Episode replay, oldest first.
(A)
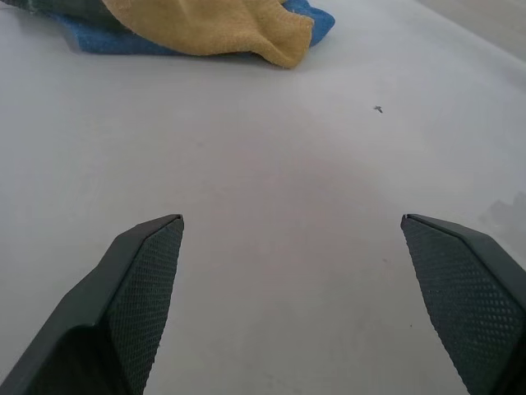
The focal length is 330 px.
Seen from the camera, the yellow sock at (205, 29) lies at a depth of 25.1 centimetres.
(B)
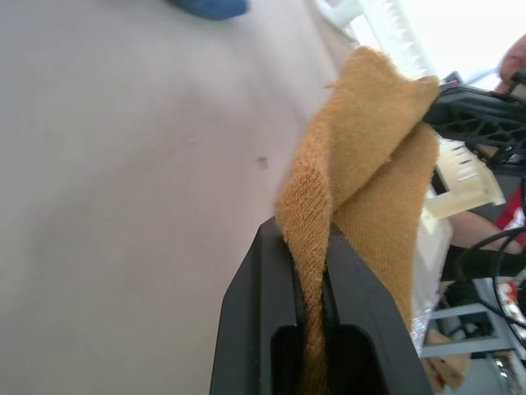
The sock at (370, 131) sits 11.3 centimetres from the camera.
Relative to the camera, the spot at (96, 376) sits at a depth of 8.3 centimetres.
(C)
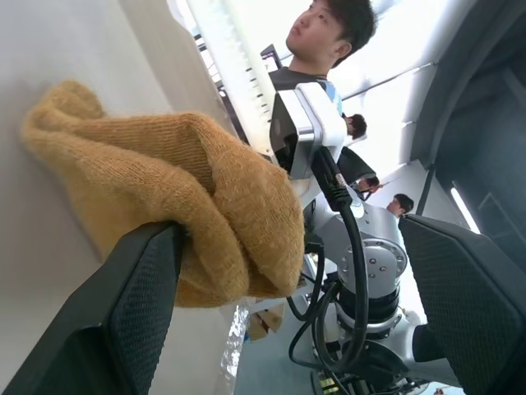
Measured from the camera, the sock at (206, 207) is 9.0 centimetres away.
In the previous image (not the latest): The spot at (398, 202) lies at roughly 12.0 centimetres from the camera.
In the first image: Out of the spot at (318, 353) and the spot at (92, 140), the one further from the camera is the spot at (92, 140).
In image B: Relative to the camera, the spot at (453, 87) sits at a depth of 18.9 centimetres.
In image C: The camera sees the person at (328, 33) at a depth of 91.3 centimetres.
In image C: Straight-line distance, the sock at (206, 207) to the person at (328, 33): 97.0 centimetres.
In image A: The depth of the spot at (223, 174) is 17.7 centimetres.
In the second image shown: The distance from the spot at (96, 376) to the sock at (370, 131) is 11.1 centimetres.
